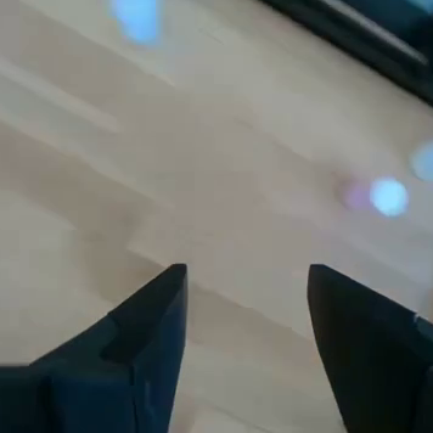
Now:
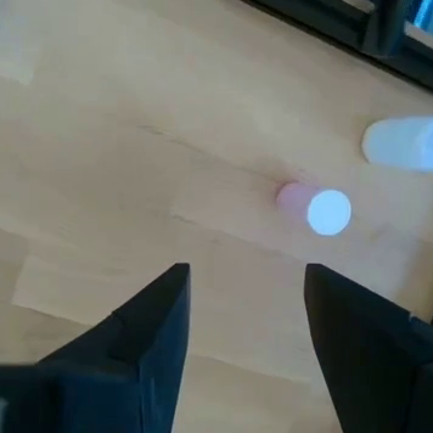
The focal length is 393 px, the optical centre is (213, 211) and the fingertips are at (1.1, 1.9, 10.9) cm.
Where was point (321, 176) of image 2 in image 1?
[376, 180]
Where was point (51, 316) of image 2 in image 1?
[154, 263]
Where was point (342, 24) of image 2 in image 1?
[405, 72]
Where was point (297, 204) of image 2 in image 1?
[355, 200]
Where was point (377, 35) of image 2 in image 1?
[429, 82]
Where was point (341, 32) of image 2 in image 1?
[404, 77]
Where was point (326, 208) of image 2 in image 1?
[379, 206]
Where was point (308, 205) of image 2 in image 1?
[364, 202]
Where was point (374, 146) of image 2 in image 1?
[420, 163]
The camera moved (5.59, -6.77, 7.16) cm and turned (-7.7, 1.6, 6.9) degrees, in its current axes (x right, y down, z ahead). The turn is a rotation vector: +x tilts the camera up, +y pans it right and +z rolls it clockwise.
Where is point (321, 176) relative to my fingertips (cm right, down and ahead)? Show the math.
Match in image 1: (376, 180)
Lens distortion: small
Without the rotation = (376, 180) rotated by (7.7, -1.6, -6.9) degrees = (359, 108)
Shift in y = 108 - 176 = -68 px
Pixels from centre = 108 - 211 = -103 px
Depth = (focal length × move down - pixels from centre × move ahead) / shift = (393 × (-6.77) - (-103) × 7.16) / (-68) = (-2660.61 - (-737.48)) / (-68) = -1923.13 / (-68) = 28.3 cm
Right of the camera = (x - centre x) × depth / focal length = (321 - 213) × 28.3 / 393 = 7.8 cm
Down from the camera = (y - centre y) × depth / focal length = (176 - 211) × 28.3 / 393 = -2.5 cm
From the fingertips = (right, down, depth) - fingertips = (7.8, -2.5, 28.3) - (1.1, 1.9, 10.9) = (6.7, -4.4, 17.4) cm
Would the fingertips close on that exact spot? no
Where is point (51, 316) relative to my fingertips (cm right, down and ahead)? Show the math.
Match in image 1: (154, 263)
Lens distortion: small
Without the rotation = (154, 263) rotated by (7.7, -1.6, -6.9) degrees = (147, 217)
Shift in y = 217 - 316 = -99 px
Pixels from centre = 217 - 211 = 6 px
Depth = (focal length × move down - pixels from centre × move ahead) / shift = (393 × (-6.77) - 6 × 7.16) / (-99) = (-2660.61 - 42.96) / (-99) = -2703.57 / (-99) = 27.3 cm
Right of the camera = (x - centre x) × depth / focal length = (51 - 213) × 27.3 / 393 = -11.3 cm
Down from the camera = (y - centre y) × depth / focal length = (316 - 211) × 27.3 / 393 = 7.3 cm
From the fingertips = (right, down, depth) - fingertips = (-11.3, 7.3, 27.3) - (1.1, 1.9, 10.9) = (-12.4, 5.4, 16.4) cm
Would the fingertips close on that exact spot? no
